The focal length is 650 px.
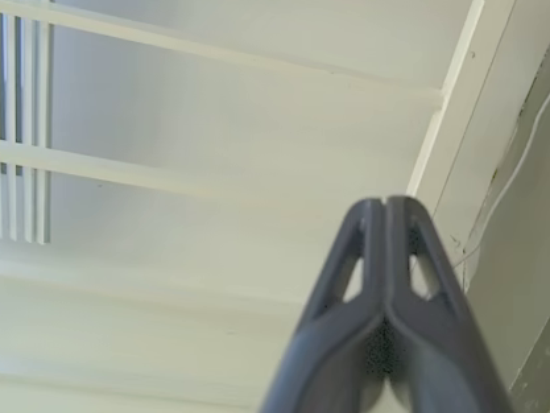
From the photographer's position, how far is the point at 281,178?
3.116 feet

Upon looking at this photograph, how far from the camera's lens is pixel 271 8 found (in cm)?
82.0

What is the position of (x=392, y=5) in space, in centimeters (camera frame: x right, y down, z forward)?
(15.0, -25.4, 79.5)

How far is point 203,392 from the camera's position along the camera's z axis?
1.090 meters

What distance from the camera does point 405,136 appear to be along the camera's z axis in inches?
34.91

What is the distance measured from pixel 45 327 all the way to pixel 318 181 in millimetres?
488

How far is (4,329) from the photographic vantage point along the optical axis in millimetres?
1056

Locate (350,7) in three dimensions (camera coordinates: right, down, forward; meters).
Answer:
(0.097, -0.255, 0.811)

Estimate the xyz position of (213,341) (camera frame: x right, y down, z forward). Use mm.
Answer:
(-97, 221, 1104)

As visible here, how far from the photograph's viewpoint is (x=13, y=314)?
1064 millimetres

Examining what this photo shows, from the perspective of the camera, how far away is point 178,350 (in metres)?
1.089

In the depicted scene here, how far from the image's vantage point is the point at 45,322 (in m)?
1.069

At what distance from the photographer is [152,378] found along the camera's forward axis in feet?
3.529
